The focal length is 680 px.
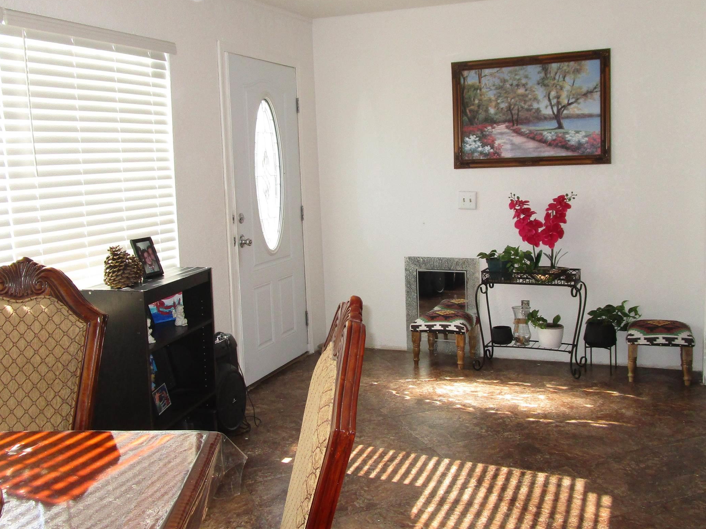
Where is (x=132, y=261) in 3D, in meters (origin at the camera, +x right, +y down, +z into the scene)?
(-0.99, -0.01, 3.05)

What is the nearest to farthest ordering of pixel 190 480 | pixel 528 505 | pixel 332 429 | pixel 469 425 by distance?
pixel 332 429 < pixel 190 480 < pixel 528 505 < pixel 469 425

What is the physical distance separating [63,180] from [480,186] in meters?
2.88

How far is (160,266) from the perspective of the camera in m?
3.37

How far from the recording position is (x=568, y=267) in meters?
4.71

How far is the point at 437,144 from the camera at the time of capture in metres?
4.97

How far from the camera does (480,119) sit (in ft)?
15.8

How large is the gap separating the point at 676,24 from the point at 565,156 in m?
1.06

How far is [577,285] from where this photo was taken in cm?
456

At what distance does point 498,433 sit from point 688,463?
2.96 ft

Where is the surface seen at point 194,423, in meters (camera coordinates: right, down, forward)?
(-0.82, 0.82, 3.53)

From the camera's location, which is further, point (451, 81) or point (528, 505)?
point (451, 81)

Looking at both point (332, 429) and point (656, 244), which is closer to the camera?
point (332, 429)

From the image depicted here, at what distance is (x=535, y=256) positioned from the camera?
15.5 ft

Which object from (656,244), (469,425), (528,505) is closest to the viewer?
(528,505)

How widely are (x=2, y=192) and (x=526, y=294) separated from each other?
341 cm

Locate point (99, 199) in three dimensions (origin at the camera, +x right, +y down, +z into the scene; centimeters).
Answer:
(-125, -32, 333)

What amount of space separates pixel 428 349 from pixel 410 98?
6.16ft

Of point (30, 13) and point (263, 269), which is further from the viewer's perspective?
point (263, 269)

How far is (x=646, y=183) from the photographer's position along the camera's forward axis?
4.50 meters

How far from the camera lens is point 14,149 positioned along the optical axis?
2886 millimetres

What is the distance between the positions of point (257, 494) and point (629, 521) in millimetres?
1539

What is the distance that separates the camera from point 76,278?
3.21 meters
